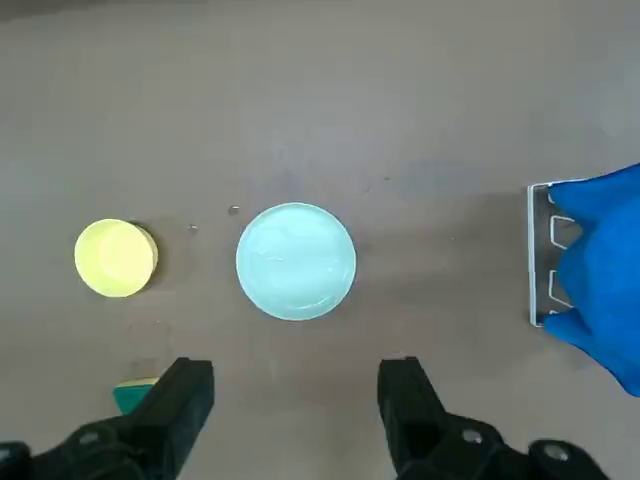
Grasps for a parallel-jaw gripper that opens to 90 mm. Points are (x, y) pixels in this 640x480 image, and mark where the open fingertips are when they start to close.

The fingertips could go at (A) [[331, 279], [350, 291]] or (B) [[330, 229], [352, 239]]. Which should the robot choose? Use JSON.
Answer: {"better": "A", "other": "too_narrow"}

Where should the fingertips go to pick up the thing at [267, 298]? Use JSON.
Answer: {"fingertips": [[330, 277], [354, 289]]}

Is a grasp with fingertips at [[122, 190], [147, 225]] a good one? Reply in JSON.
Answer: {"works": false, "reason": "finger_hits_object"}

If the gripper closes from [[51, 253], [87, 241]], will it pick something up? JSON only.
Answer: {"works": false, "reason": "finger_hits_object"}

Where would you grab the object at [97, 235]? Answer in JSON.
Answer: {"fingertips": [[111, 209], [132, 243]]}

